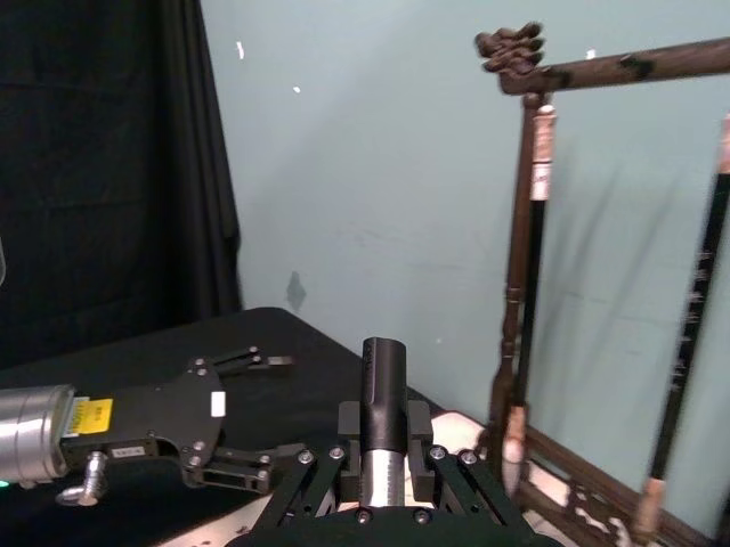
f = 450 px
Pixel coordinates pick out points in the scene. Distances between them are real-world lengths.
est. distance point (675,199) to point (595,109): 8.8 cm.
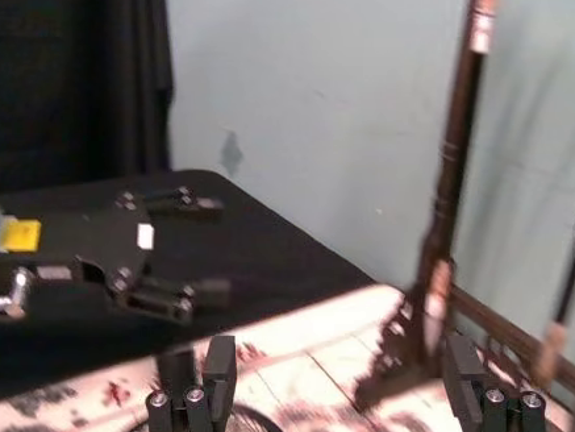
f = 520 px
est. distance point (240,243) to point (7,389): 29.4 cm.
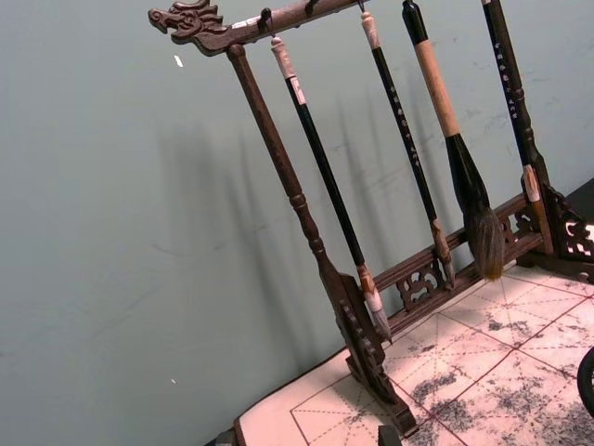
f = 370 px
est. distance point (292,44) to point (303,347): 32.3 cm.
